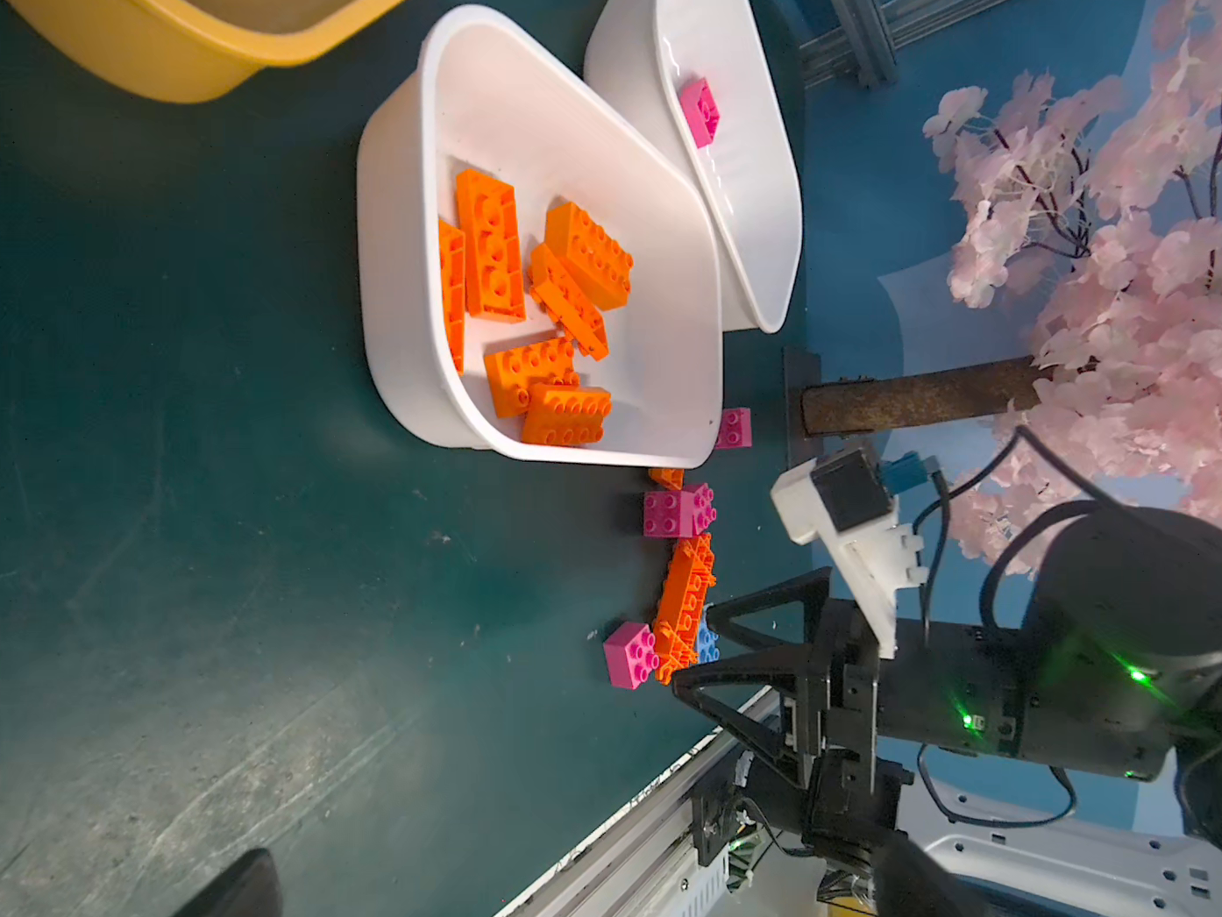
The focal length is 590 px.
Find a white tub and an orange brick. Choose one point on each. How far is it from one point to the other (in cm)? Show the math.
White tub: pixel (493, 109), depth ≈ 27.8 cm
Orange brick: pixel (599, 262), depth ≈ 35.1 cm
Offset in the image plane ≈ 6.4 cm
Depth offset = 35.1 - 27.8 = 7.3 cm
Distance = sqrt(offset in the image plane^2 + depth offset^2) = sqrt(6.4^2 + 7.3^2) = 9.7 cm
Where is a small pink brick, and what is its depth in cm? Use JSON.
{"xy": [704, 112], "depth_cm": 45.9}
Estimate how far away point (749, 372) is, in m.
0.599
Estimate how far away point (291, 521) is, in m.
0.231
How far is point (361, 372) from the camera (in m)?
0.254
